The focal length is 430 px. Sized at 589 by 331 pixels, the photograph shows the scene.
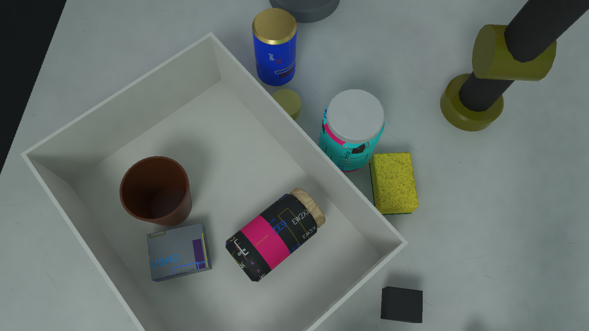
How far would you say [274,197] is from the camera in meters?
0.65

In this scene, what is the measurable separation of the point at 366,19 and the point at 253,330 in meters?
0.56

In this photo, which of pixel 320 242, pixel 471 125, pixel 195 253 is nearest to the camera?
pixel 195 253

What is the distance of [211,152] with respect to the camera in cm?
67.8

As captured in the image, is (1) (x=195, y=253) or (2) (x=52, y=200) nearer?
(2) (x=52, y=200)

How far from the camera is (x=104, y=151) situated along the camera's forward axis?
65.4 centimetres

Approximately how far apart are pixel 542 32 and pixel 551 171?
280mm

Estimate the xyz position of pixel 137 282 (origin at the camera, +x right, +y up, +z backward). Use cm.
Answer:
(-22.1, -16.4, -59.9)

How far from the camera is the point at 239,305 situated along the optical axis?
596 millimetres

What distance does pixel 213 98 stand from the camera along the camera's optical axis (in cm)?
71.3

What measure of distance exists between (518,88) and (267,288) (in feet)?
1.77

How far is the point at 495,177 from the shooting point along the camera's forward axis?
676mm

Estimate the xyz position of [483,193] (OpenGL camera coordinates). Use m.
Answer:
(0.295, -0.044, -0.666)

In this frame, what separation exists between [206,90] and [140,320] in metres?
0.38

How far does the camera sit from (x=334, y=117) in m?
0.57

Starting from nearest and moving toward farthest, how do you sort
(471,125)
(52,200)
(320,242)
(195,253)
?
(52,200) → (195,253) → (320,242) → (471,125)

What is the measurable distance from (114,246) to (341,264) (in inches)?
13.02

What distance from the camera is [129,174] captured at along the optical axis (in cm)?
57.3

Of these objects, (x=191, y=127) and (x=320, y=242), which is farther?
(x=191, y=127)

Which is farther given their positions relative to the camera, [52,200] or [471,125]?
[471,125]

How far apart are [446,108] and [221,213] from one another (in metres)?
0.40

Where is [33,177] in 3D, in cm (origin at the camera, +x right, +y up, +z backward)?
(-40.3, -1.9, -66.0)

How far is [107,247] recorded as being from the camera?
58.9cm
